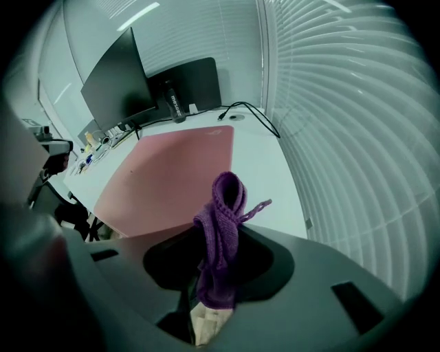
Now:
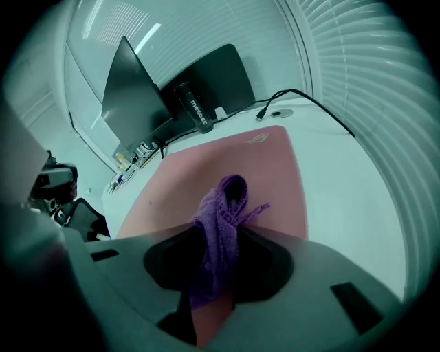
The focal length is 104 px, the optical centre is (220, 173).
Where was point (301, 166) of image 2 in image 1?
[234, 150]
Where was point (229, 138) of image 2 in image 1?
[196, 130]
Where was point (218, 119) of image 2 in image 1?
[191, 113]
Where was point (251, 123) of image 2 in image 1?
[214, 121]
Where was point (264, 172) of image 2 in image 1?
[213, 151]
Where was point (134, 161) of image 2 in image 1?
[105, 141]
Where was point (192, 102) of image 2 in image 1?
[172, 96]
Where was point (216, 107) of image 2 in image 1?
[190, 103]
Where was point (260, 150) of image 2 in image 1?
[213, 139]
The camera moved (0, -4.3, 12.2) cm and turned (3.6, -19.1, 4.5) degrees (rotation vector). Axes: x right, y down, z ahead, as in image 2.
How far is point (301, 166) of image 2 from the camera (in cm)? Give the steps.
Match in image 1: (234, 150)
Lens distortion: too large to triangulate
Depth ~ 13.4 cm
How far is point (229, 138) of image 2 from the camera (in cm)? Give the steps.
Match in image 1: (196, 130)
Lens distortion: small
Without the rotation = (196, 130) rotated by (-3.6, 19.1, -4.5) degrees = (228, 139)
Disparity in x = 228 - 229 = -1 px, too small to triangulate
Depth ~ 28.2 cm
